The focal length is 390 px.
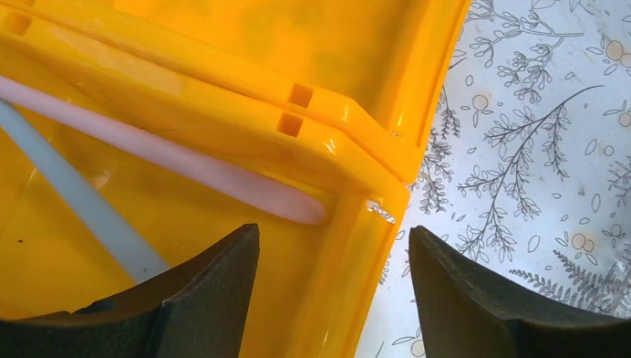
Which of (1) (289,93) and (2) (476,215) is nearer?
(1) (289,93)

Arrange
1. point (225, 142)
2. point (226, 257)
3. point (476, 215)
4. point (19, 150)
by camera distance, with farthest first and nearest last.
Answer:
1. point (476, 215)
2. point (19, 150)
3. point (225, 142)
4. point (226, 257)

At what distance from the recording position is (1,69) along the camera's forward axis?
137 millimetres

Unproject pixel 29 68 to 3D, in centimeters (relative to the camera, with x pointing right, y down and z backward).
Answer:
(-9.8, -3.8, -14.1)

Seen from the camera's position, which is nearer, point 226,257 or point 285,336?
point 226,257

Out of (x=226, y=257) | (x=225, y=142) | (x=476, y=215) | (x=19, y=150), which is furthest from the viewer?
(x=476, y=215)

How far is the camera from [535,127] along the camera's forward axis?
214 millimetres

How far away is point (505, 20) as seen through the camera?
0.22m

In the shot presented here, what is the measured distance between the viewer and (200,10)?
0.684 feet

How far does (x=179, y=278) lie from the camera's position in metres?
0.09

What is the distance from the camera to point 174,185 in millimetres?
196

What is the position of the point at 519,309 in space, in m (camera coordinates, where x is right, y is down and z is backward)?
(0.037, 0.024, -0.068)

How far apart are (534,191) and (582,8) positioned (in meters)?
0.12

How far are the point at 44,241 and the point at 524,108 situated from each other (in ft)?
0.84

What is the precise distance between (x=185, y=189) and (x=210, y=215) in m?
0.02

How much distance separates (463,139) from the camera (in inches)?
8.29

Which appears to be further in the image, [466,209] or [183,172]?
[466,209]

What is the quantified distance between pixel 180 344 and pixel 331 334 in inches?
3.35

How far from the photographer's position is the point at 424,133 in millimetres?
173

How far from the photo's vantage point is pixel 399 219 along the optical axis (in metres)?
0.17

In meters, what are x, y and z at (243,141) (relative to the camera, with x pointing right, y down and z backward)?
(-0.025, -0.013, -0.139)

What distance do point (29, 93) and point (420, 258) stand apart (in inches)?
5.36

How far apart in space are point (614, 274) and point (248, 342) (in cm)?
20.1
